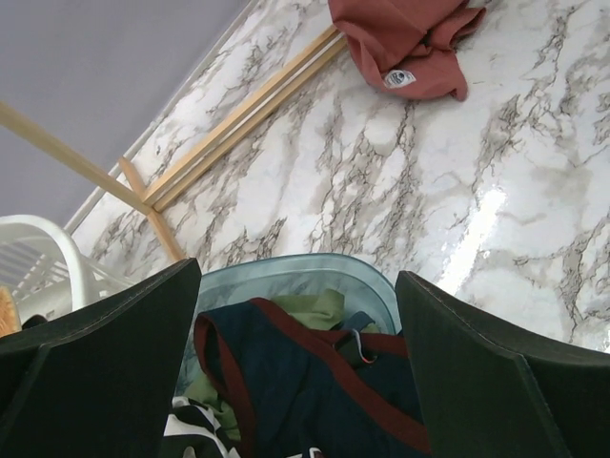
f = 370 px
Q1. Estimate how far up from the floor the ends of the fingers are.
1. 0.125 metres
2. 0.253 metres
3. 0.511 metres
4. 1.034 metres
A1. 2

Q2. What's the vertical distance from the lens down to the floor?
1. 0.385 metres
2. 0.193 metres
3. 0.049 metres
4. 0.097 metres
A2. 1

